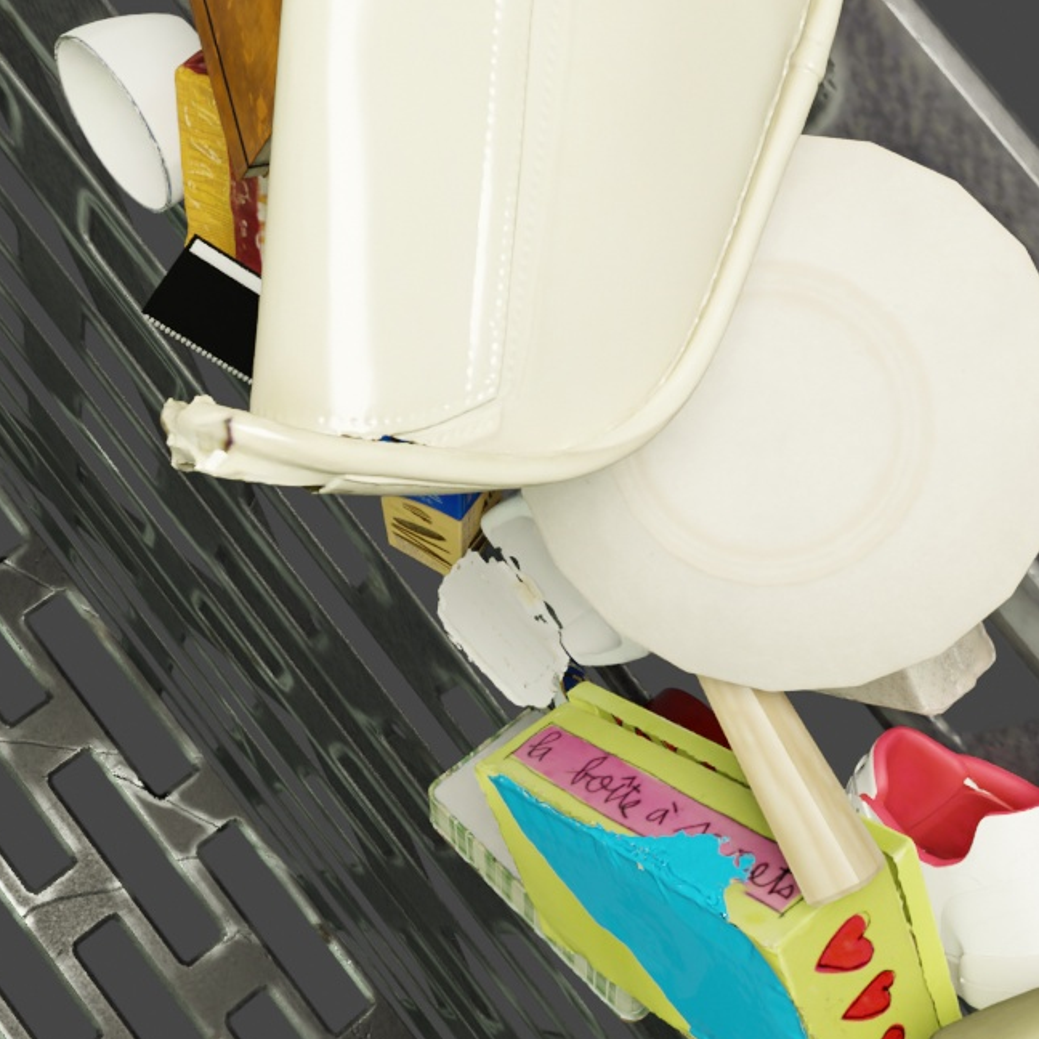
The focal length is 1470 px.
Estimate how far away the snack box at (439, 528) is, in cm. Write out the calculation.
Opposite edges: (380, 500), (498, 500)
Real span ≈ 6.5 cm
Apparent span = 498 - 380 = 118 px
Distance = focal length · real span / apparent span = 1470 · 6.5 / 118 = 81.0 cm
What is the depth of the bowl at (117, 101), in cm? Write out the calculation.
Opposite edges: (151, 13), (152, 211)
Real span ≈ 11.9 cm
Apparent span = √((152 - 151)² + (211 - 13)²) = 198 px
Distance = focal length · real span / apparent span = 1470 · 11.9 / 198 = 88.3 cm
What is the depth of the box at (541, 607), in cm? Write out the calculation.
Opposite edges: (499, 502), (628, 662)
Real span ≈ 10.8 cm
Apparent span = √((628 - 499)² + (662 - 502)²) = 206 px
Distance = focal length · real span / apparent span = 1470 · 10.8 / 206 = 77.1 cm
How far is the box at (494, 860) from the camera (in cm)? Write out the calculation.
Opposite edges: (527, 709), (635, 1022)
Real span ≈ 22.3 cm
Apparent span = √((635 - 527)² + (1022 - 709)²) = 331 px
Distance = focal length · real span / apparent span = 1470 · 22.3 / 331 = 99.0 cm
